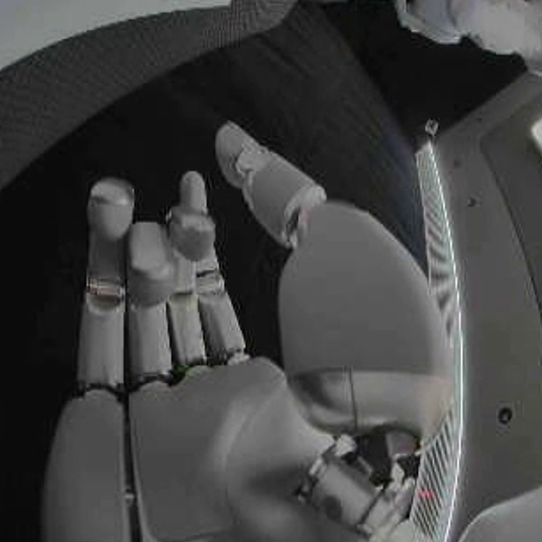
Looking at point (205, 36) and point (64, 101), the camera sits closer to point (64, 101).
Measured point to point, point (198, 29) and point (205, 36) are 4.0 cm apart.
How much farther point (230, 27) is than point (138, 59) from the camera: 14.5 cm.
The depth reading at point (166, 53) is 25.2 cm.
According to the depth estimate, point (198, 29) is 27.1 cm from the camera.
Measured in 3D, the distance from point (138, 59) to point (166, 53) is 6.0 cm.
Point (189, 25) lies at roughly 24.5 cm from the camera.
